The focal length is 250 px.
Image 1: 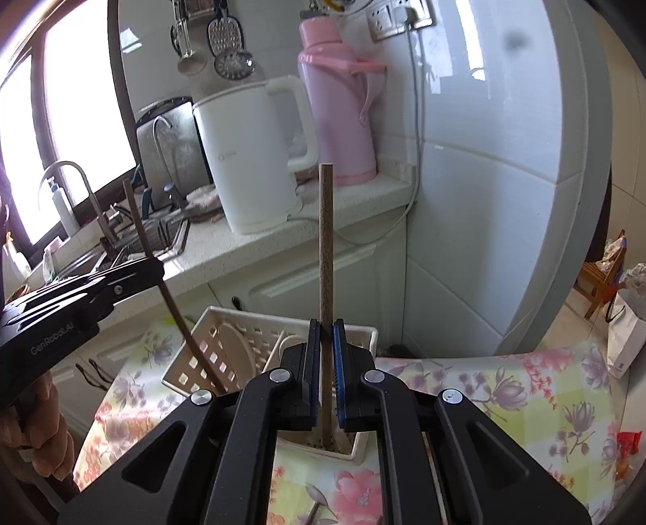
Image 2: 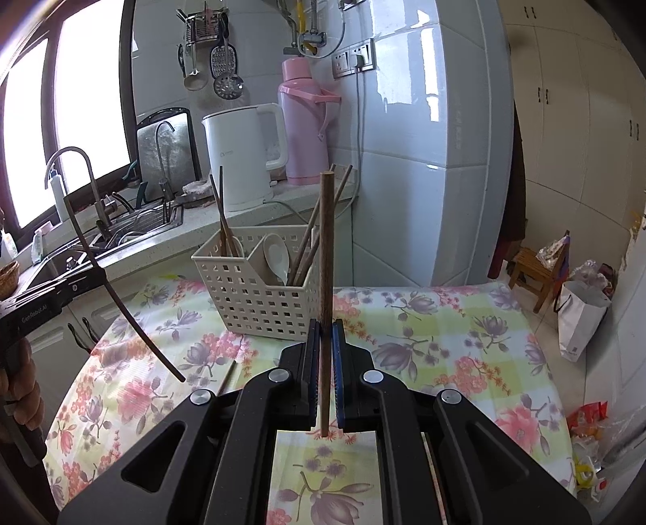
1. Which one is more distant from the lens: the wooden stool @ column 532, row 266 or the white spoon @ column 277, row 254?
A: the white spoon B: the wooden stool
B: the wooden stool
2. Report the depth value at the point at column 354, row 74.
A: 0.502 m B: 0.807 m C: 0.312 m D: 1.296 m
A: 0.502 m
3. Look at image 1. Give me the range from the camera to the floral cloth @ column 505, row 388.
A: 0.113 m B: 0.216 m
B: 0.216 m
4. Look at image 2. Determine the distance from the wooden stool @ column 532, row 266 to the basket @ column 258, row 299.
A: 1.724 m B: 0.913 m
A: 1.724 m
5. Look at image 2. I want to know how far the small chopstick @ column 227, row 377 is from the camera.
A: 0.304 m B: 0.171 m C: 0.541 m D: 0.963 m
A: 0.304 m
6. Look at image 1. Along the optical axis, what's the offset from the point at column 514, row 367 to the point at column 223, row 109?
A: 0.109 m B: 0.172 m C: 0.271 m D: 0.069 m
D: 0.069 m
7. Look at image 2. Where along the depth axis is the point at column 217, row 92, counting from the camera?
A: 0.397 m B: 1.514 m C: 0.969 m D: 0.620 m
D: 0.620 m
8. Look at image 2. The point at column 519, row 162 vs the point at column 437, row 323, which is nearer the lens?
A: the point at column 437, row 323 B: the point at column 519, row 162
A: the point at column 437, row 323
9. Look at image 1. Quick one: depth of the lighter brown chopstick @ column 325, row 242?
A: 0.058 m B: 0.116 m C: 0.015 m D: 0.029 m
B: 0.116 m
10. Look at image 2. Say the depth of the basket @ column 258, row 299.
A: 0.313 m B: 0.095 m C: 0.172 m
A: 0.313 m
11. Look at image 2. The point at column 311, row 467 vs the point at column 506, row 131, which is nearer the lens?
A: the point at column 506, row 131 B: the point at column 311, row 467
B: the point at column 311, row 467
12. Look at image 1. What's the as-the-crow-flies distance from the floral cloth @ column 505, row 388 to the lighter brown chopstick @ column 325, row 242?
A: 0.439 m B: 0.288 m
B: 0.288 m
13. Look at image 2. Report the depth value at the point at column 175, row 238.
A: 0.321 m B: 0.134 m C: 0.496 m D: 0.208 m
C: 0.496 m
